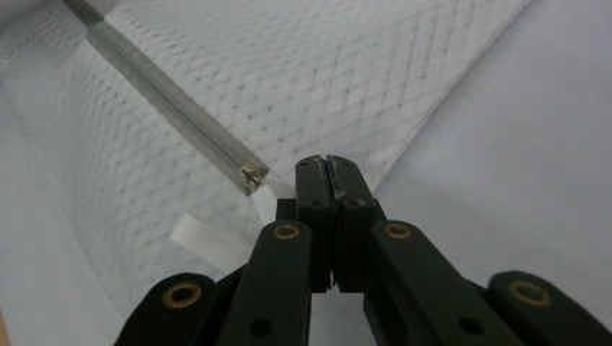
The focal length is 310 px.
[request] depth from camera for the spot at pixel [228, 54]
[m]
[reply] about 0.156 meters
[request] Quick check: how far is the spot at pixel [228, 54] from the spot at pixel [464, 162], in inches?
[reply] about 4.7 inches
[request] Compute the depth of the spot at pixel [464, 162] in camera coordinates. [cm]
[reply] about 10.9 centimeters
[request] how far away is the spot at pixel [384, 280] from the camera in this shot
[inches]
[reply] about 2.5 inches
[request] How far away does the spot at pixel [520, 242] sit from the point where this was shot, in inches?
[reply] about 3.7 inches
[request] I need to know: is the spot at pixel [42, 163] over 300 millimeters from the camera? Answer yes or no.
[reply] no
